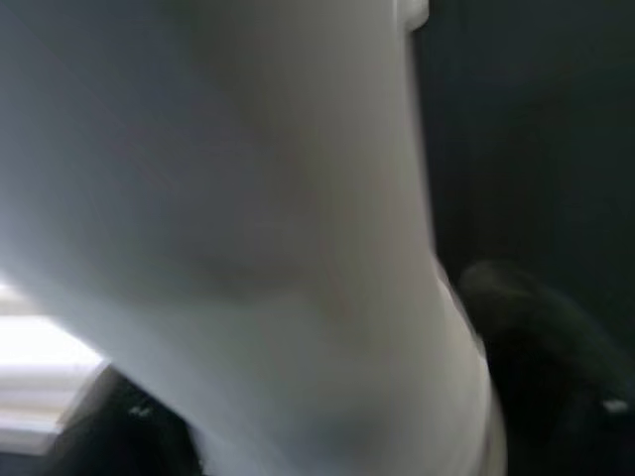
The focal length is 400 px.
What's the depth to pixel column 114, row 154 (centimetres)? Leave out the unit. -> 5.3
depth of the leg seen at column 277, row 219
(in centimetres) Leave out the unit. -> 5.9
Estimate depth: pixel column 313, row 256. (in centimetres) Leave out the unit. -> 6.2
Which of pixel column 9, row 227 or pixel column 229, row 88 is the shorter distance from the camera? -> pixel column 229, row 88
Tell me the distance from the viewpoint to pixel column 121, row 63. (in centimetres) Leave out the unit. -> 5.0
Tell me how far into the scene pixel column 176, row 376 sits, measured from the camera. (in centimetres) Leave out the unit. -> 6.3
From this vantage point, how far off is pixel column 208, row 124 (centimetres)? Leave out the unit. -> 5.4
